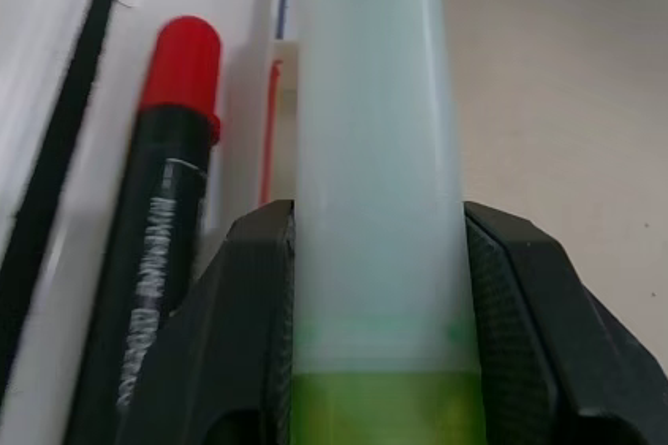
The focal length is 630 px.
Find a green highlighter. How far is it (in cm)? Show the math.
Position in the image: (374, 274)
Edges: (296, 243), (466, 243)
Apparent span = 466 - 296 = 170 px
True span ~ 2.3 cm
Distance from the camera = focal length * true span / apparent span = 630 * 2.3 / 170 = 8.5 cm
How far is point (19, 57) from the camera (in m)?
0.133
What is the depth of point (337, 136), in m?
0.094
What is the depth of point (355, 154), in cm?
9.3
